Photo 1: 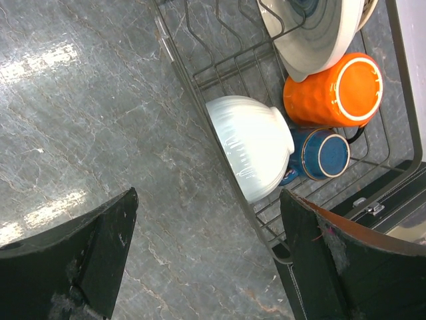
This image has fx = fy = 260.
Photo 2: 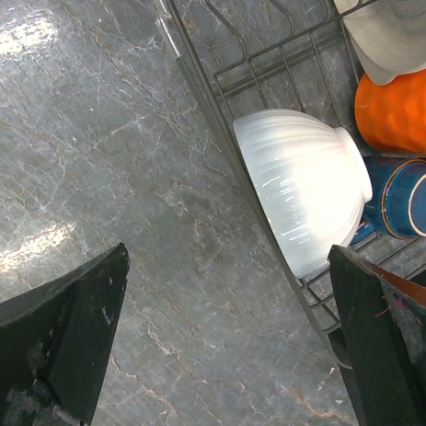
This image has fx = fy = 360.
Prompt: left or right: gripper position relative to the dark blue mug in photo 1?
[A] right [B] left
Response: [B]

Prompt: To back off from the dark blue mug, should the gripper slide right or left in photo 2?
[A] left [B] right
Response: [A]

